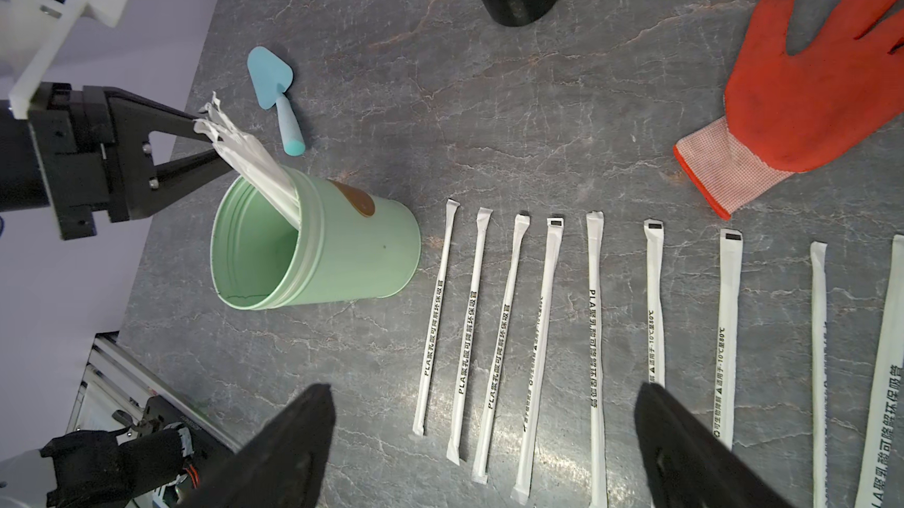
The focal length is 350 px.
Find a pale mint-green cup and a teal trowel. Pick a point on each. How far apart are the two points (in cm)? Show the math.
Pale mint-green cup: pixel (350, 255), depth ≈ 29.6 cm
Teal trowel: pixel (269, 72), depth ≈ 53.0 cm
Difference in the image plane ≈ 30.6 cm
Depth difference = 53.0 − 29.6 = 23.4 cm
Total distance = √(difference in the image plane² + depth difference²) = √(30.6² + 23.4²) = 38.5 cm
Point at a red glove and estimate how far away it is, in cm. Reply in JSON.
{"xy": [805, 104], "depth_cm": 26.4}
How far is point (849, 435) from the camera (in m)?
0.24
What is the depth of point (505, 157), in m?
0.37
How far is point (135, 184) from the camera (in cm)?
20.4
